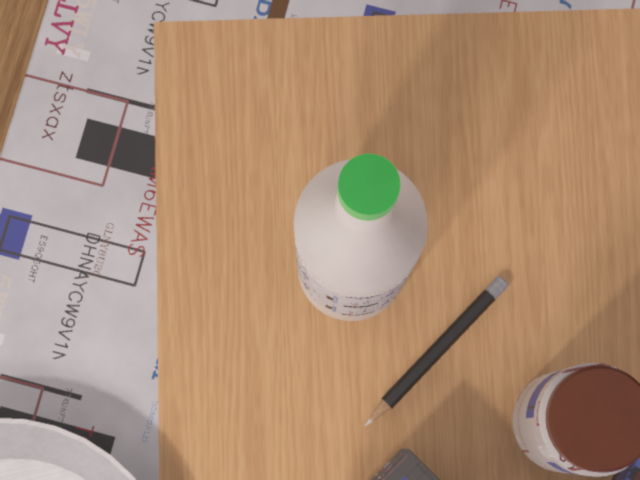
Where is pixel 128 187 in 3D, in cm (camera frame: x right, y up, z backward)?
(-13.7, 3.8, -92.5)

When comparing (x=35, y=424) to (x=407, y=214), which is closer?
(x=407, y=214)

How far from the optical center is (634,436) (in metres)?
0.77

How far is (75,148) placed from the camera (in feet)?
3.05

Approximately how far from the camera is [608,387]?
30.43 inches

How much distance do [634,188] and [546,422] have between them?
22.6 cm

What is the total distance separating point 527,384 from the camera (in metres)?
0.90

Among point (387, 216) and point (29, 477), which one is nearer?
point (387, 216)

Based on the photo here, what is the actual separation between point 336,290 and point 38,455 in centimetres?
27.2

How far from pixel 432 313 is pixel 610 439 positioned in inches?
7.23

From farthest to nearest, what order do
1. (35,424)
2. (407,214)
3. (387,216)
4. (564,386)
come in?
(35,424), (564,386), (407,214), (387,216)

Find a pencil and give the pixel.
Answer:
(439,347)

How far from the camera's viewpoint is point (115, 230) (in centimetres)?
92.0

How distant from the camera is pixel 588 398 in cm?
77.2

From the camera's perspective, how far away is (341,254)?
2.293 feet

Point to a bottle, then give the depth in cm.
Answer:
[358,236], 67.8 cm

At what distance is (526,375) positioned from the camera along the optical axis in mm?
905

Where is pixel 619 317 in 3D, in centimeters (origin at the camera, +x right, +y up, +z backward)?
(21.1, -5.5, -91.2)

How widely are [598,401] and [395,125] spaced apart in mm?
265
